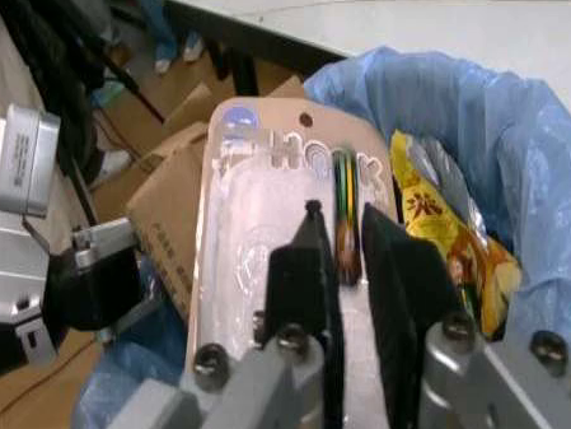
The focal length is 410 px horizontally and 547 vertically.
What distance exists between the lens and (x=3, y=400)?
1.351 meters

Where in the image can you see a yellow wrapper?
[445,231]

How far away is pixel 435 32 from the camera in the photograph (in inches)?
13.42

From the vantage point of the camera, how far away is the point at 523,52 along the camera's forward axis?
285 mm

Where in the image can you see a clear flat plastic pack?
(237, 220)

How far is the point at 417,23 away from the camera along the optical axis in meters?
0.359

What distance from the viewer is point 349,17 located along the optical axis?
41.2cm

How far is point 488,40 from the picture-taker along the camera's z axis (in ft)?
1.010

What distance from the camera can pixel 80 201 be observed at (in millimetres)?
1372

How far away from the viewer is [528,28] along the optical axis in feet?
0.981
